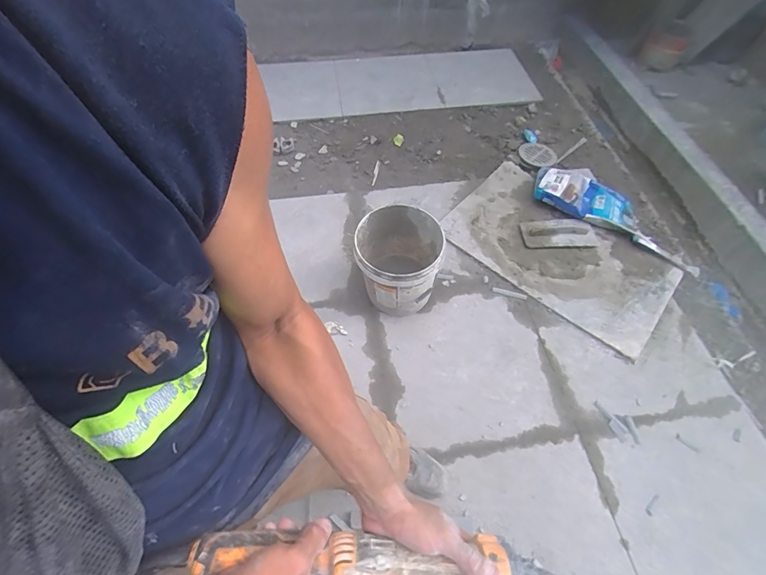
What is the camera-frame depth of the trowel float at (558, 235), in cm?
159.7
